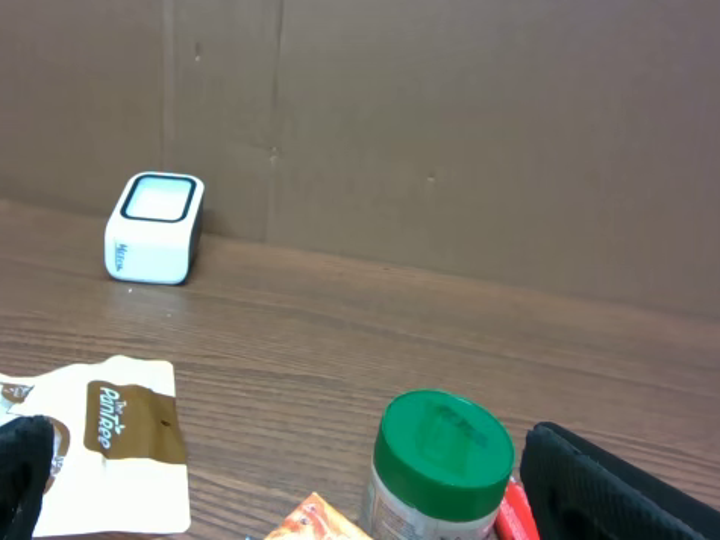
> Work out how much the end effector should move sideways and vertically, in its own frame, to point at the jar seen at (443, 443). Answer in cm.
7.6 to the right, then 11.1 down
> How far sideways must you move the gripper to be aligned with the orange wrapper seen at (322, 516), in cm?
1.7 to the right
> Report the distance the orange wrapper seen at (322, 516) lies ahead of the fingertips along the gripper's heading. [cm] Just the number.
11.1
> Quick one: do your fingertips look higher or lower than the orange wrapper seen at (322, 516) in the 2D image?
higher
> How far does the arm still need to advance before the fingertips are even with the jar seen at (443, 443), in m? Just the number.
0.114
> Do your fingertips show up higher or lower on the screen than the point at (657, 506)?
higher
